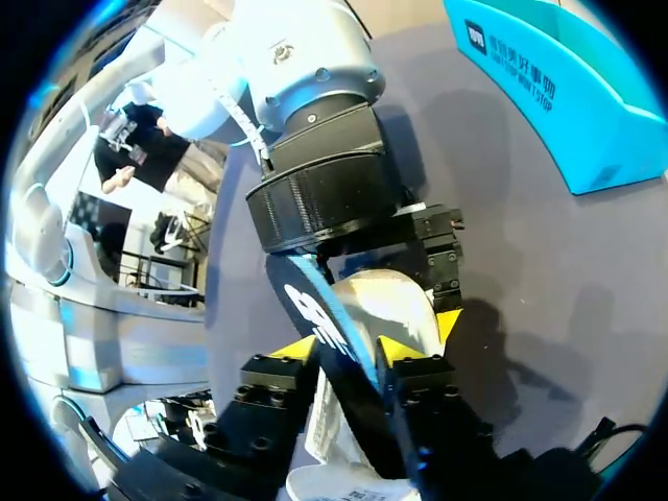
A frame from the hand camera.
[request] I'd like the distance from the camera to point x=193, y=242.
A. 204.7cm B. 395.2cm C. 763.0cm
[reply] A
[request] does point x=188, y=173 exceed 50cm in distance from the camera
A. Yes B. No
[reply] A
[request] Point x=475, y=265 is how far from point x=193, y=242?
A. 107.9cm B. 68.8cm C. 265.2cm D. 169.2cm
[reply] C
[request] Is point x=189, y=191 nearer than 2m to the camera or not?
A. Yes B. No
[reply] A
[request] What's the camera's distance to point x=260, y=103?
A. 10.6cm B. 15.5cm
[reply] A
